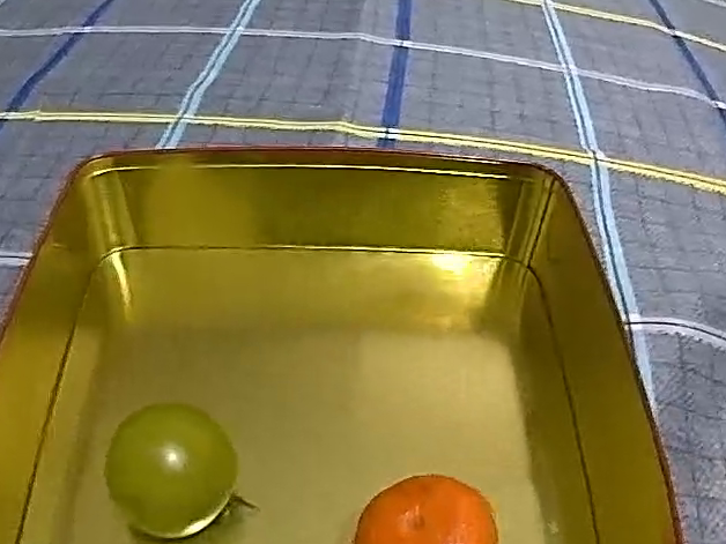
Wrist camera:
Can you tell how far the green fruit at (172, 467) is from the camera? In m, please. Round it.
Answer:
0.18 m
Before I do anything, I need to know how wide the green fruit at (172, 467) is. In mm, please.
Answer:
35 mm
